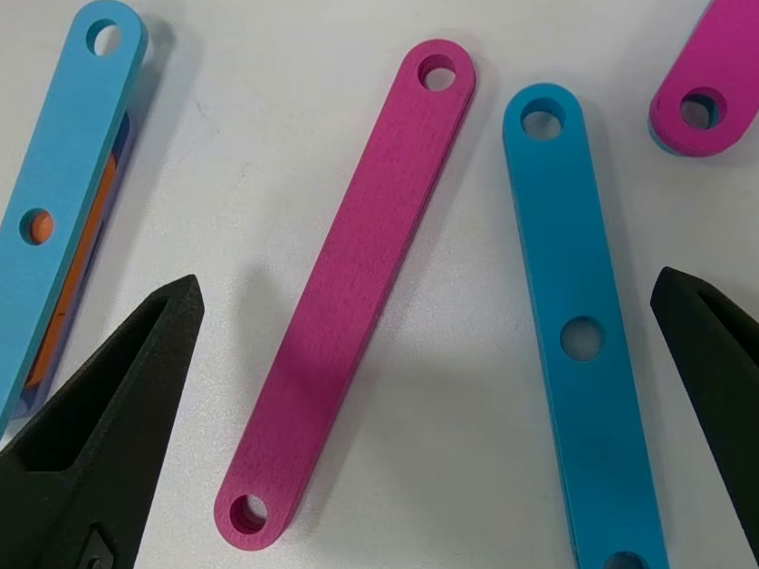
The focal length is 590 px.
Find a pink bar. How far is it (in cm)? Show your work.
Position in the image: (419, 120)
Endpoints: (236, 546), (453, 43)
Size in pixels = √((453 - 236)² + (546 - 43)²) = 548 px
Physical size ≈ 12.7 cm
Distance from the camera = focal length × physical size / size in pixels = 590 × 12.7 / 548 = 13.7 cm
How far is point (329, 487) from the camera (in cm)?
14.0
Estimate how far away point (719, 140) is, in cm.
12.2
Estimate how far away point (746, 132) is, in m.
0.133
